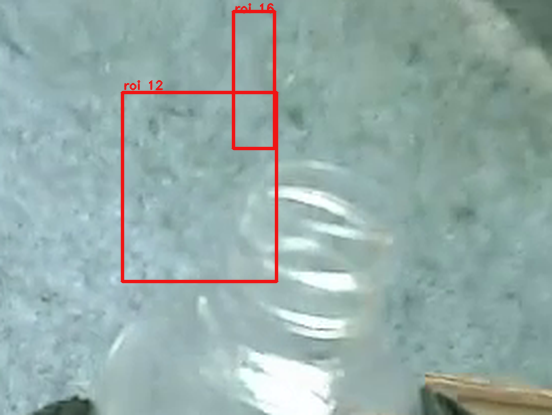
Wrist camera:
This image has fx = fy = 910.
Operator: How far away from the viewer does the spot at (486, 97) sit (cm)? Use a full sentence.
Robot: The z-distance from the camera to the spot at (486, 97) is 28.1 cm.
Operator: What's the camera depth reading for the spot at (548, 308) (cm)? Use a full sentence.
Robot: The distance between the lens and the spot at (548, 308) is 28.2 cm.
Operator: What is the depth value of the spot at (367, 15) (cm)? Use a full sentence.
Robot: The distance between the lens and the spot at (367, 15) is 27.4 cm.
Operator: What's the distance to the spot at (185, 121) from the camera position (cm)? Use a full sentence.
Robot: In this image, the depth of the spot at (185, 121) is roughly 26.2 cm.
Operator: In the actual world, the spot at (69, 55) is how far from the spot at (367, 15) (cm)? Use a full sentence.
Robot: In the real scene, the spot at (69, 55) and the spot at (367, 15) are separated by 8.8 cm, point to point.
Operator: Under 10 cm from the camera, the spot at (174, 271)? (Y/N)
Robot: N
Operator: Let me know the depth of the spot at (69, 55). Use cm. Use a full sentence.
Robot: The spot at (69, 55) sits 25.6 cm from the camera.
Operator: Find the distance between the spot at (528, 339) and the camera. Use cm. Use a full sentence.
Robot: Relative to the camera, the spot at (528, 339) sits at a depth of 28.0 cm.
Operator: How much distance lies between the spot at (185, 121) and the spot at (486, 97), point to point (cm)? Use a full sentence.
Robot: As the crow flies, the spot at (185, 121) to the spot at (486, 97) is 9.1 cm.
